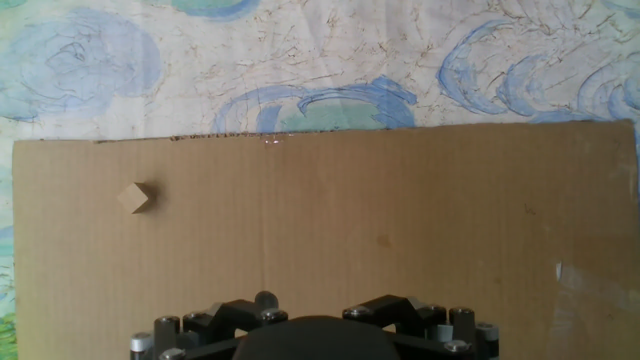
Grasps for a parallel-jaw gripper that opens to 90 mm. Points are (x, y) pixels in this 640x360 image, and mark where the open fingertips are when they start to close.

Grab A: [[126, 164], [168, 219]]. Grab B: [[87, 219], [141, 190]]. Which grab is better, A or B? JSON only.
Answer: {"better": "A", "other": "finger_hits_object"}

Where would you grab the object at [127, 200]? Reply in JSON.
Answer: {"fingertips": [[119, 213], [159, 182]]}

